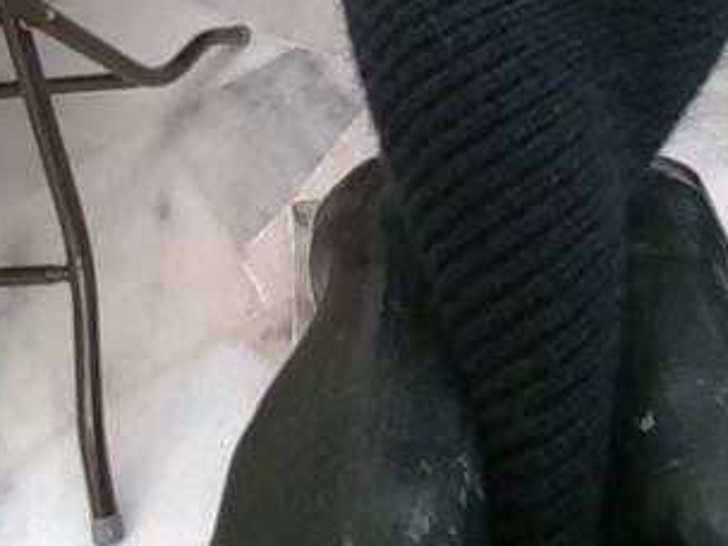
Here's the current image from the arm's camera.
**Compute the depth of the spot at pixel x=199, y=176 in camera coordinates. Use a full sentence.**
The camera sees the spot at pixel x=199, y=176 at a depth of 102.9 cm.

**So how far away from us is the spot at pixel x=137, y=159 in this picture? Use a full sentence.**
From the look of it, the spot at pixel x=137, y=159 is 105.6 cm from the camera.

**Hey, which is nearer the camera, the spot at pixel x=238, y=283 or the spot at pixel x=607, y=118? Use a full sentence.**
Of the spot at pixel x=607, y=118 and the spot at pixel x=238, y=283, the one nearer the lens is the spot at pixel x=607, y=118.

**Estimate how far the spot at pixel x=717, y=17 lies from the spot at pixel x=199, y=176 in the physical scene. Use a full sentence.**
The direct distance between the spot at pixel x=199, y=176 and the spot at pixel x=717, y=17 works out to 98.7 cm.

**i need the depth for the spot at pixel x=580, y=377
Use a full sentence.**
The range from the camera to the spot at pixel x=580, y=377 is 6.1 cm.

**What's the range from the camera to the spot at pixel x=465, y=281? Use a full sentence.**
Relative to the camera, the spot at pixel x=465, y=281 sits at a depth of 6.2 cm.

